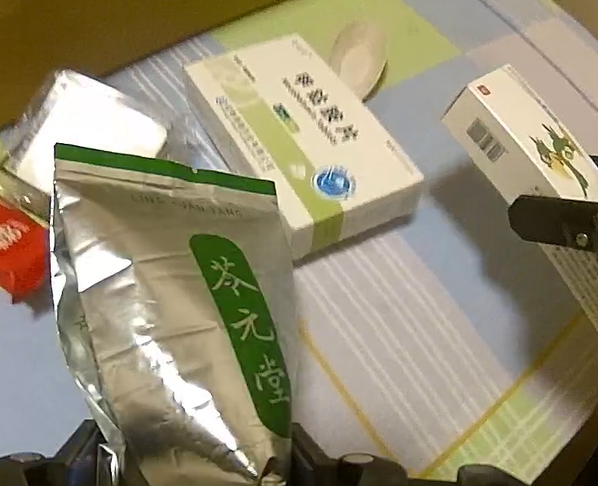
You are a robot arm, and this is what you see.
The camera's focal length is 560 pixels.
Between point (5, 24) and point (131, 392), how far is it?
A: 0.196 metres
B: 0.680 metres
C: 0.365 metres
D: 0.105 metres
A: 0.196 metres
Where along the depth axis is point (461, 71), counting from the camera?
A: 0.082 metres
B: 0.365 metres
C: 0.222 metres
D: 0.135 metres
B: 0.365 metres
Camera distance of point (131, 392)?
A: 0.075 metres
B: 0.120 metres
B: 0.120 metres
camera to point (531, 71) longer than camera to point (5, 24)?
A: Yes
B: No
A: Yes
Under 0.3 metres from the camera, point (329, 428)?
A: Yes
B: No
A: Yes
